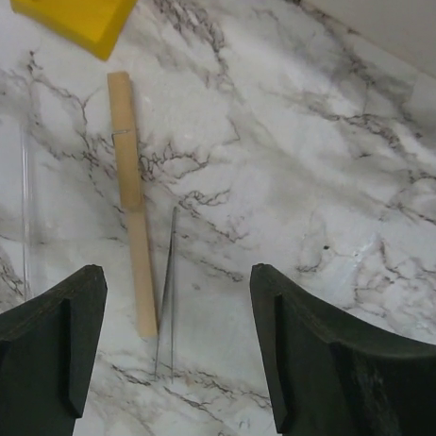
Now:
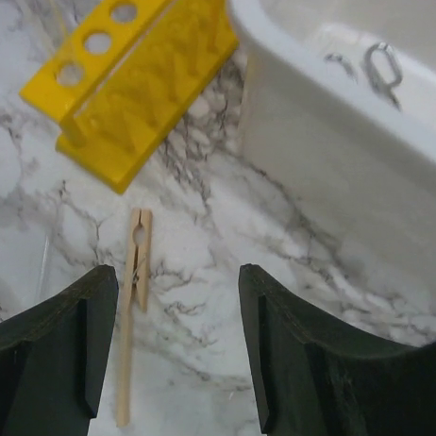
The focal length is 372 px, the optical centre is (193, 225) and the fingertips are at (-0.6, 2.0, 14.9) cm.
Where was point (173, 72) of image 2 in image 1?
out of view
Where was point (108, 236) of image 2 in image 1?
[97, 118]
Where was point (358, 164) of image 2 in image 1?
out of view
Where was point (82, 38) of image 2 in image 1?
out of view
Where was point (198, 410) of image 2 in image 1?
[232, 315]
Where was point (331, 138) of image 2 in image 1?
out of view
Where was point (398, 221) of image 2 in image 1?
out of view
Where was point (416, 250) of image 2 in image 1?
out of view
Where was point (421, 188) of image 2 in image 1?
out of view
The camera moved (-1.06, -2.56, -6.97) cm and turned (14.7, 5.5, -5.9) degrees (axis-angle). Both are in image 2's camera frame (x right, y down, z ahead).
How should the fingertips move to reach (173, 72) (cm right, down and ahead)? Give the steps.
Match in image 1: out of view, so can't triangulate
Depth ~ 34.9 cm
Right of the camera = (x - centre x) * depth / focal length = (173 - 193) * 34.9 / 372 = -1.9 cm
Down from the camera = (y - centre y) * depth / focal length = (72 - 225) * 34.9 / 372 = -14.4 cm
From the fingertips = (right, down, depth) - fingertips = (-1.9, -14.4, 34.9) - (-0.6, 2.0, 14.9) = (-1.3, -16.4, 20.0) cm
Would the fingertips close on that exact spot? no
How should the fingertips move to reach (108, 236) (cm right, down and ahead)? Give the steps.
Match in image 1: (97, 118)
Lens distortion: small
Corrected for the turn = (97, 118) rotated by (-14.7, -5.5, 5.9) degrees = (69, 204)
Shift in x = 69 - 108 = -39 px
Pixels from centre = 69 - 193 = -124 px
Depth = (focal length * move right - pixels from centre * move ahead) / shift = (372 * (-1.06) - (-124) * (-6.97)) / (-39) = (-394.32 - 864.28) / (-39) = -1258.6 / (-39) = 32.3 cm
Right of the camera = (x - centre x) * depth / focal length = (108 - 193) * 32.3 / 372 = -7.4 cm
Down from the camera = (y - centre y) * depth / focal length = (236 - 225) * 32.3 / 372 = 1.0 cm
From the fingertips = (right, down, depth) - fingertips = (-7.4, 1.0, 32.3) - (-0.6, 2.0, 14.9) = (-6.8, -1.0, 17.4) cm
Would the fingertips close on that exact spot? no
